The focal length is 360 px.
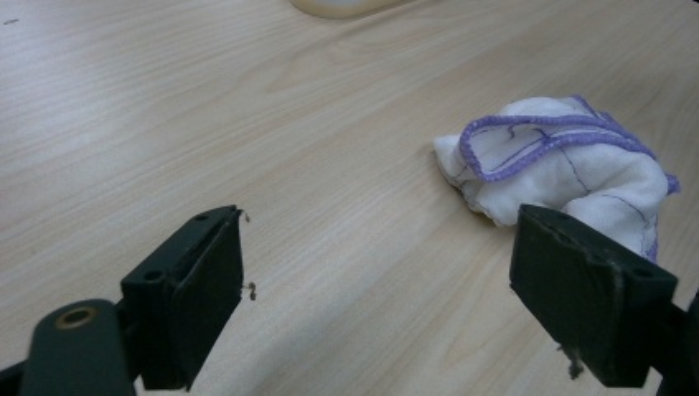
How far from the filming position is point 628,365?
0.063 meters

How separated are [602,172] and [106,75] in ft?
0.887

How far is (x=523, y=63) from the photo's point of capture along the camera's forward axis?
29.0 cm

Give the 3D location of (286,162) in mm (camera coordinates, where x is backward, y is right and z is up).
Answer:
(-191, -34, 19)

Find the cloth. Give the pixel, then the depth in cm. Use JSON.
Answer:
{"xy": [559, 165], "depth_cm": 16.4}

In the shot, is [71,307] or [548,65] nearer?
[71,307]

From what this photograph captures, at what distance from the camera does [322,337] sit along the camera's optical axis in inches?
5.50

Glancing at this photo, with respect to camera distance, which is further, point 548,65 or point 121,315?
point 548,65

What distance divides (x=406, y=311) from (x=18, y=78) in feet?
0.797

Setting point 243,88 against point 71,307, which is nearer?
point 71,307

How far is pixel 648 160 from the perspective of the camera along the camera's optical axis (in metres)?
0.157

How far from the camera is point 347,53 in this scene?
10.28 inches

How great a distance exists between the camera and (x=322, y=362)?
5.29 inches

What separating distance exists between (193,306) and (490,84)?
0.258m

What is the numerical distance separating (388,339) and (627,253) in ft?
0.316

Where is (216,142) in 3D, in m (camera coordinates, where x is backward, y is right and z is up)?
(-0.192, -0.071, 0.030)

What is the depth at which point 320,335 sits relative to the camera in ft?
0.460

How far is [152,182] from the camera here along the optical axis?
6.72 inches
